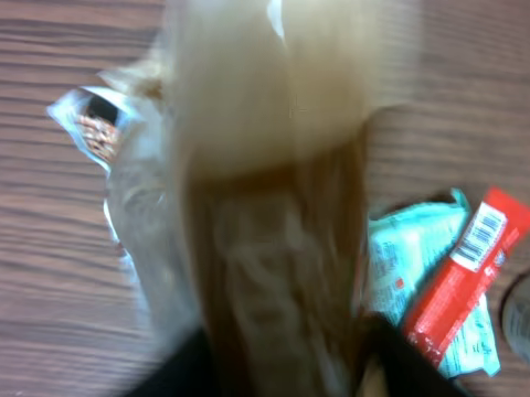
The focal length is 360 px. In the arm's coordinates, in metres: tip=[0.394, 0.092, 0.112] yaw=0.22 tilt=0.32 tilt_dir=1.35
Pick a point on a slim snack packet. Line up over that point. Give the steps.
Slim snack packet: pixel (504, 220)
Going straight down, the gripper lands at: (276, 228)
Error right in the image ≈ 0.126 m
Error up in the image ≈ 0.007 m
Image right, in the arm's axes = (cos(yaw), sin(yaw)) = (cos(0.22), sin(0.22)) = (0.976, 0.218)
Image up, in the arm's axes = (-sin(yaw), cos(yaw)) = (-0.218, 0.976)
Move = error right * image right + error up * image up = 0.126 * (0.976, 0.218) + 0.007 * (-0.218, 0.976) = (0.121, 0.034) m
Goal = tip + move = (0.394, 0.092) + (0.121, 0.034) = (0.515, 0.126) m
Length of the move = sqrt(0.121^2 + 0.034^2) = 0.126 m
Lined up before moving (within 0.02 m)? 0.126 >= 0.02, so no
